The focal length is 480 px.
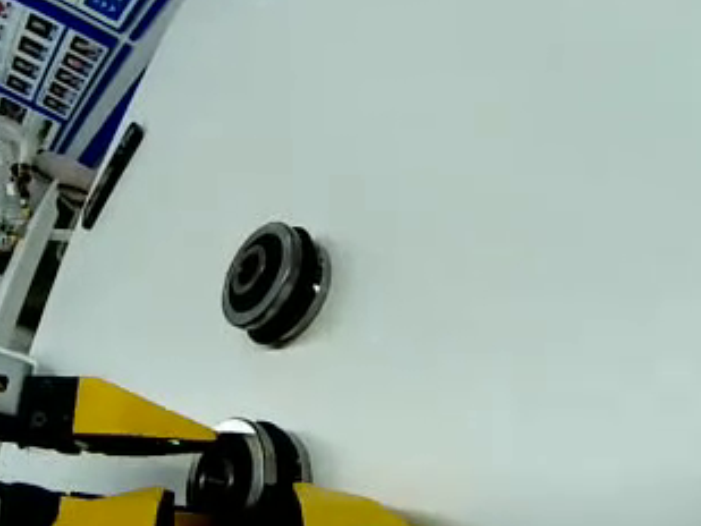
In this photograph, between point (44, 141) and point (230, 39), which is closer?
point (230, 39)

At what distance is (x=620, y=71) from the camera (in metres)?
0.113

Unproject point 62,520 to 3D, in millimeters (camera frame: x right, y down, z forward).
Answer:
(-54, 53, 73)

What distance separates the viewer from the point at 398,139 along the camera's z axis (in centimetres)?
17.5

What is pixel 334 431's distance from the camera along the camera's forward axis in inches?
5.36

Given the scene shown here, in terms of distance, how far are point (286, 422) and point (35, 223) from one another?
2019mm

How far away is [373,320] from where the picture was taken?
5.76 inches

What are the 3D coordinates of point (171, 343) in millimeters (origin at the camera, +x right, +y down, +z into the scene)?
(-94, 43, 239)

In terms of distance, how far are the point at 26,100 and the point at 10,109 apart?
0.230m

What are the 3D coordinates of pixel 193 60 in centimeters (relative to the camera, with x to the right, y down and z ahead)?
(-17.9, -24.9, 52.5)

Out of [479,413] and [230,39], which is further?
[230,39]

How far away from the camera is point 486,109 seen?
147mm

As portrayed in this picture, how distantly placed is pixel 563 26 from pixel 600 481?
130 mm

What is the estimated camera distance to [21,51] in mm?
2267

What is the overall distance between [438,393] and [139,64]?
2893 millimetres

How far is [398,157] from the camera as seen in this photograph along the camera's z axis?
0.171 meters

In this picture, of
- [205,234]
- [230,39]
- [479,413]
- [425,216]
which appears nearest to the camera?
[479,413]

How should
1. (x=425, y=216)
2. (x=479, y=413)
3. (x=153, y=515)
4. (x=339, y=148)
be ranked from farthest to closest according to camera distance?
1. (x=339, y=148)
2. (x=425, y=216)
3. (x=479, y=413)
4. (x=153, y=515)

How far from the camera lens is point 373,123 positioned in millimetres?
192

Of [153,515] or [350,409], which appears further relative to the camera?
[350,409]

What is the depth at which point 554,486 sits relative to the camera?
0.086 meters

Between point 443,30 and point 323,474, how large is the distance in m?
0.171

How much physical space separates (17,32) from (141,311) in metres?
2.955
